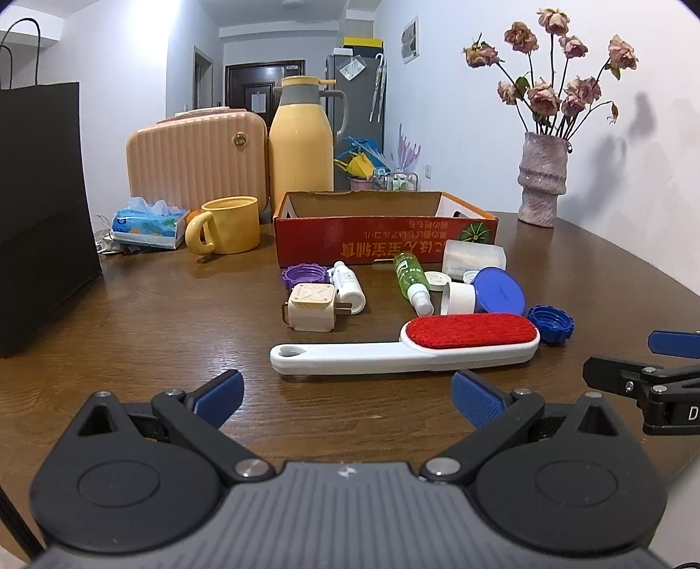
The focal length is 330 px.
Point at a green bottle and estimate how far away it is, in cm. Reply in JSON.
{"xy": [409, 274], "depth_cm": 36.4}
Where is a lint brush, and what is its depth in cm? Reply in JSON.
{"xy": [405, 350], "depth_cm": 24.8}
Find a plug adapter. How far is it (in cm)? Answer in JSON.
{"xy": [312, 307], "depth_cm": 29.8}
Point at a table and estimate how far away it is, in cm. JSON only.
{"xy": [131, 315], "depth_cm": 32.4}
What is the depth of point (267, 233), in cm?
59.9
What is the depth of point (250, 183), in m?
0.609
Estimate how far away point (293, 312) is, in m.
0.301
